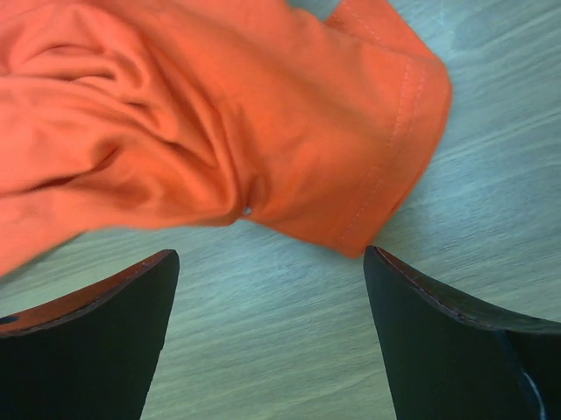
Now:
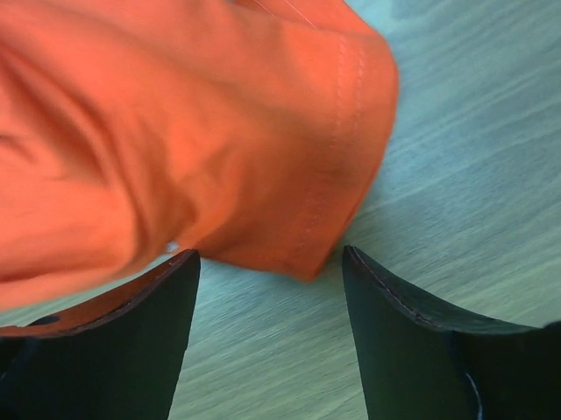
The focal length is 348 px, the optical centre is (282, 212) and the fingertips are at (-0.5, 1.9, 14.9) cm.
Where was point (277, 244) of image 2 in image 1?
[331, 223]
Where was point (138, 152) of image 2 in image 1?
[234, 131]
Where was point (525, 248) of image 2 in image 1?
[551, 259]
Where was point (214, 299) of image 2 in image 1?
[268, 265]
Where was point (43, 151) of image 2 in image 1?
[165, 118]
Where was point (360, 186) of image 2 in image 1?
[407, 183]
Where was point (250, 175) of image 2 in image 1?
[315, 161]
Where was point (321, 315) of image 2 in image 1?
[357, 293]
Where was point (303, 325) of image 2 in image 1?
[341, 300]
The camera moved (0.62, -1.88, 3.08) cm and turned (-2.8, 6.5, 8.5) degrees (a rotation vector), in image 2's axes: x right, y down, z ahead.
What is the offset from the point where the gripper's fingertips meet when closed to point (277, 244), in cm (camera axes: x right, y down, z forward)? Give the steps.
Match in image 1: (331, 223)
Lens distortion: small
With the camera's turn undone = (331, 223) rotated by (2.8, -6.5, -8.5) degrees = (291, 202)
Disparity in y = 202 − 244 = -42 px
Pixels from centre = 202 − 212 = -10 px
Depth = (focal length × move down − pixels from centre × move ahead) ÷ disparity = (348 × (-1.88) − (-10) × 3.08) ÷ (-42) = (-654.24 − (-30.8)) ÷ (-42) = -623.44 ÷ (-42) = 14.8 cm
Right of the camera = (x − centre x) × depth ÷ focal length = (277 − 282) × 14.8 ÷ 348 = -0.2 cm
Down from the camera = (y − centre y) × depth ÷ focal length = (244 − 212) × 14.8 ÷ 348 = 1.4 cm
From the fingertips = (right, down, depth) − fingertips = (-0.2, 1.4, 14.8) − (-0.5, 1.9, 14.9) = (0.3, -0.5, -0.1) cm
Between the fingers? yes
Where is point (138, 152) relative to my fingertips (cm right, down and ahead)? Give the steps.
Match in image 1: (234, 131)
Lens distortion: small
With the camera's turn undone = (234, 131) rotated by (2.8, -6.5, -8.5) degrees = (179, 122)
Disparity in x = 179 − 138 = 41 px
Pixels from centre = 179 − 282 = -103 px
Depth = (focal length × move right − pixels from centre × move ahead) ÷ disparity = (348 × 0.62 − (-103) × 3.08) ÷ 41 = (215.76 − (-317.24)) ÷ 41 = 533 ÷ 41 = 13.0 cm
Right of the camera = (x − centre x) × depth ÷ focal length = (138 − 282) × 13.0 ÷ 348 = -5.4 cm
Down from the camera = (y − centre y) × depth ÷ focal length = (152 − 212) × 13.0 ÷ 348 = -2.2 cm
From the fingertips = (right, down, depth) − fingertips = (-5.4, -2.2, 13.0) − (-0.5, 1.9, 14.9) = (-4.9, -4.1, -1.9) cm
Between the fingers? no
